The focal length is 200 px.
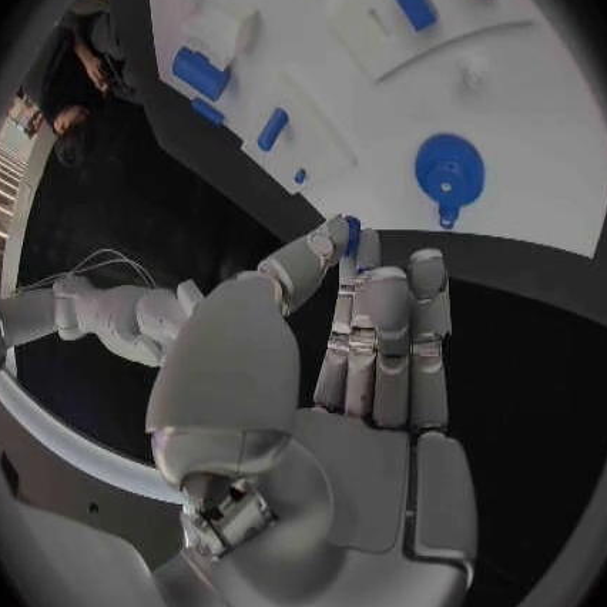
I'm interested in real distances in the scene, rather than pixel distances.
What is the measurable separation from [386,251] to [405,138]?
8.78 inches

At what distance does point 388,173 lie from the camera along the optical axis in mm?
172

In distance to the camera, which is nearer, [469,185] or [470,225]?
[469,185]

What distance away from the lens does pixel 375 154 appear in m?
0.161

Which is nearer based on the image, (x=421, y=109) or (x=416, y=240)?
(x=421, y=109)

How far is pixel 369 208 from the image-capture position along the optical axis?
0.803 ft

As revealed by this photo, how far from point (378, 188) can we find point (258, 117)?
15.2 cm

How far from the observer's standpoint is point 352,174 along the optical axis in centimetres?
20.4

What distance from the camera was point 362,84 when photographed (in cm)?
10.6

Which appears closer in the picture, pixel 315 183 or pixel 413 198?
pixel 413 198

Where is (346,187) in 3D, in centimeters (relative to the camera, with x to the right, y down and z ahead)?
(5.5, -11.9, 23.1)

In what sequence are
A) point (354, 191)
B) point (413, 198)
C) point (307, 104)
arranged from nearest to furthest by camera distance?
point (307, 104) → point (413, 198) → point (354, 191)

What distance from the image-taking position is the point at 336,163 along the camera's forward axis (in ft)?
0.613

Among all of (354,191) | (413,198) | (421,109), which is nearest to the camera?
(421,109)

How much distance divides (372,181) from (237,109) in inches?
6.97

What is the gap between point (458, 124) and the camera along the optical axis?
0.288 feet

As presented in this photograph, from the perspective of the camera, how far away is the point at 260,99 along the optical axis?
0.159 metres

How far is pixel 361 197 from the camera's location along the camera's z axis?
23.4 cm

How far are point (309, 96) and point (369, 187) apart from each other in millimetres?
109

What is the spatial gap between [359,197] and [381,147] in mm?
86

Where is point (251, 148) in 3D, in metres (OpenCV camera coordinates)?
(-0.073, -0.172, 0.236)

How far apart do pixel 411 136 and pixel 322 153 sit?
0.302 feet

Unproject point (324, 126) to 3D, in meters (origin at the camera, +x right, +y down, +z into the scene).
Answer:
(0.018, -0.130, 0.151)
